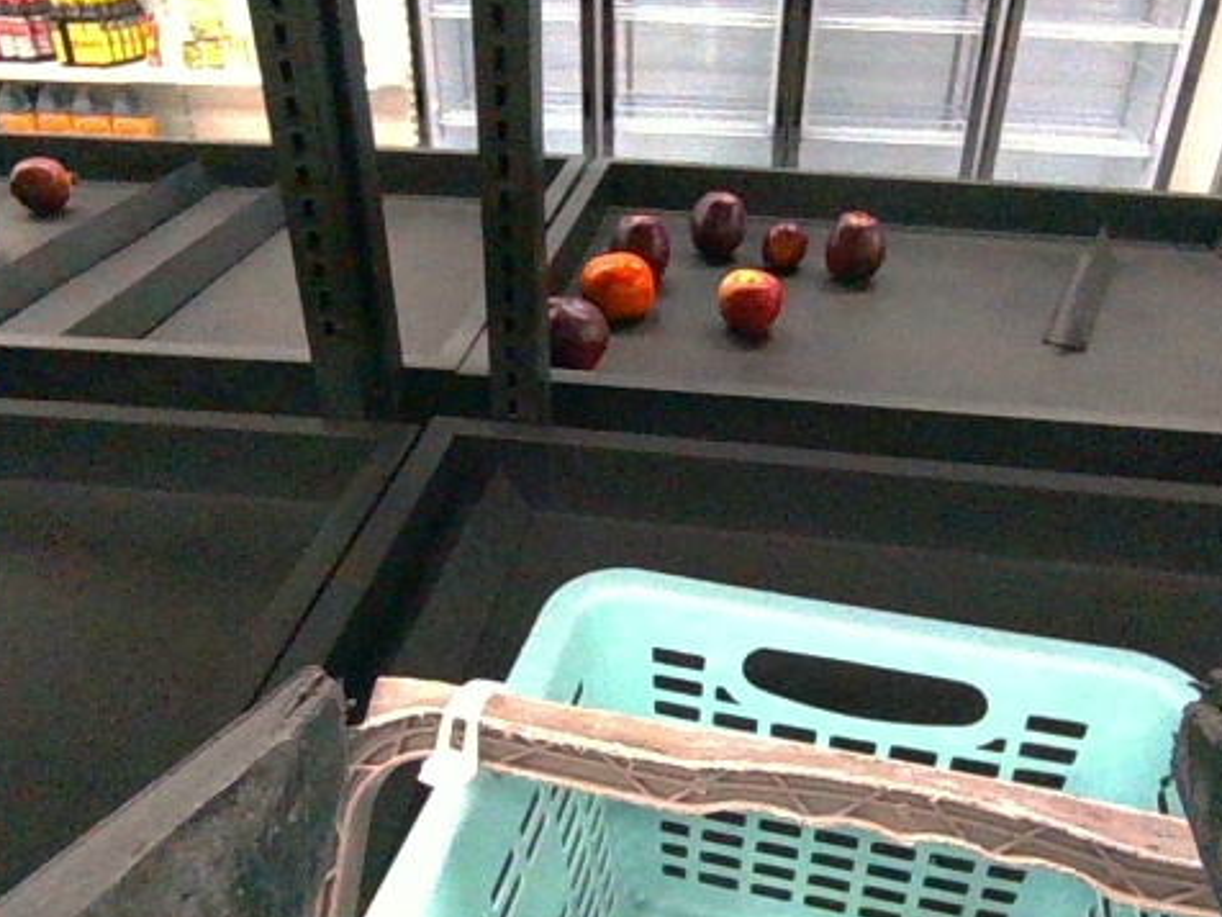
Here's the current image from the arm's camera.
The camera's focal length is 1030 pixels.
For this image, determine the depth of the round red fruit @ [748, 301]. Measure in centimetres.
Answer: 118.3
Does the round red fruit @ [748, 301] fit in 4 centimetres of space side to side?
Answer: No
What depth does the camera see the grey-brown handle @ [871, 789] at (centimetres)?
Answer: 23.9
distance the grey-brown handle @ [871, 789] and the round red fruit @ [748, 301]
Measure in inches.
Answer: 38.8
